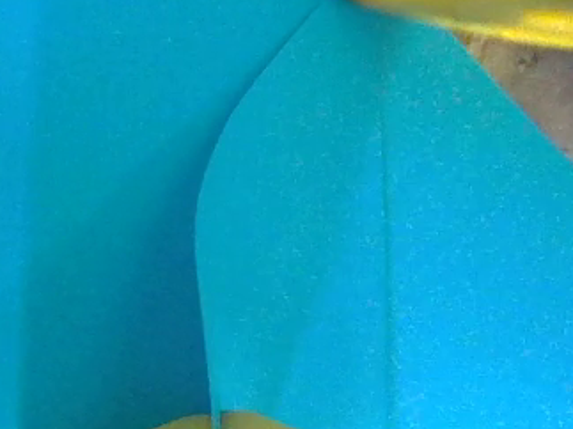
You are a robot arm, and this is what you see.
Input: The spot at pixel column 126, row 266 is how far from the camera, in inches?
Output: 3.5in
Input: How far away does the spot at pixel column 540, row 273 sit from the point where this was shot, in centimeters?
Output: 12.0cm
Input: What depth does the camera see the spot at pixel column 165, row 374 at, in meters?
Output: 0.091m
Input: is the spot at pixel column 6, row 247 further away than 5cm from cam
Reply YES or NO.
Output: YES
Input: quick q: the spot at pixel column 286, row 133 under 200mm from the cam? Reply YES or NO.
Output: YES
